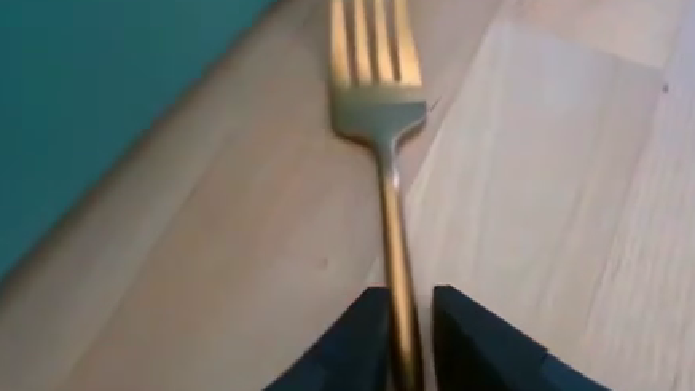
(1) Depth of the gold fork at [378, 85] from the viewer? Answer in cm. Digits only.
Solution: 10.6
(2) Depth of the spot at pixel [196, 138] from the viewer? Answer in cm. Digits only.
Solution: 10.4
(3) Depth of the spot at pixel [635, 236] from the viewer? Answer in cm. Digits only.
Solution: 9.3
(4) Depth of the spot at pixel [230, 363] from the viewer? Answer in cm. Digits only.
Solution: 8.6
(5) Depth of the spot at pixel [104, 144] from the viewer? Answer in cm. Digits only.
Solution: 9.5
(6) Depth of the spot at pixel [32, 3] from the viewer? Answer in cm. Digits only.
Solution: 7.1
